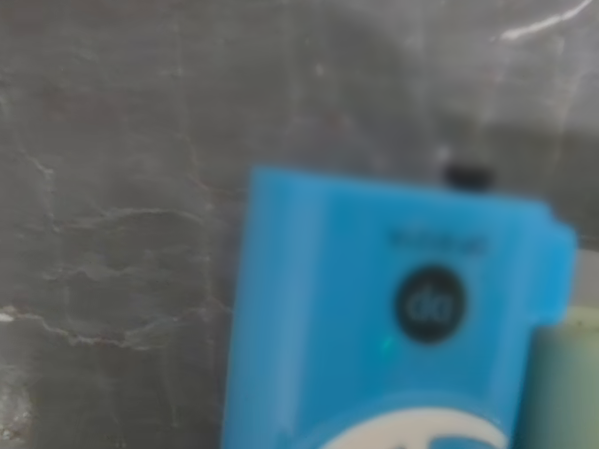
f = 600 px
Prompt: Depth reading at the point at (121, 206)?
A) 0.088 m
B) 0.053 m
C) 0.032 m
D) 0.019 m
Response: A

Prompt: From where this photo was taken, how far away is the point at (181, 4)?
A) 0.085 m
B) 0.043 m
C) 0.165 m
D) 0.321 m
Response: A

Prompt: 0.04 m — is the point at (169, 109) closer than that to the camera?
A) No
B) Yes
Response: A

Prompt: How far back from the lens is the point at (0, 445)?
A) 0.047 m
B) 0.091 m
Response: B

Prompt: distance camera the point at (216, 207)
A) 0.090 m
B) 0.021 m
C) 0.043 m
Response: A

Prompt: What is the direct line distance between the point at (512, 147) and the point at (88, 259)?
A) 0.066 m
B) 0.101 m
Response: A

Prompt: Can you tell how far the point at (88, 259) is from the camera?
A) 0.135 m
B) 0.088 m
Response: B

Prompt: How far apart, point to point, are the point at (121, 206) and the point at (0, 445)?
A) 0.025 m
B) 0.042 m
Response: B

